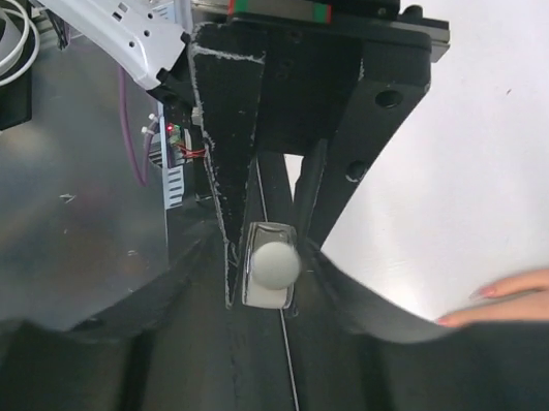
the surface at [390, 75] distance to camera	11.2 cm
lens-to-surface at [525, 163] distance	44.1 cm
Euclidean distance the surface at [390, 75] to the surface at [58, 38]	73.7 cm
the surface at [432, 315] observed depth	41.5 cm
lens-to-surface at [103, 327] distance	7.0 cm
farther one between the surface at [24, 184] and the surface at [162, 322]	the surface at [24, 184]
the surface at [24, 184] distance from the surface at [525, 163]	66.6 cm
